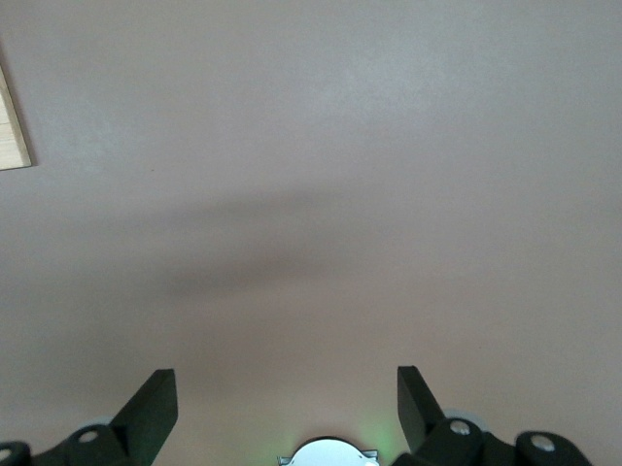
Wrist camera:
what is distance of the spot at pixel (597, 278) to the camera
Options: 59.4cm | 90.1cm
59.4cm
How far does the camera sit from the spot at pixel (496, 419)?
Options: 38.1cm | 66.8cm
66.8cm
is the spot at pixel (312, 73) closer than 20cm to the camera
Options: No | Yes
No
How far away from the viewer does the spot at pixel (273, 116) sit?
Options: 54.5cm | 103.3cm
54.5cm
How far away does the spot at pixel (131, 19) sit from the point where this was shot?
Options: 24.8cm | 51.7cm | 225.6cm | 108.0cm
51.7cm
In three-dimensional space, how far apart are the spot at pixel (273, 116) and the spot at pixel (312, 73)?
Options: 8.1cm | 3.8cm | 17.4cm | 37.4cm
8.1cm
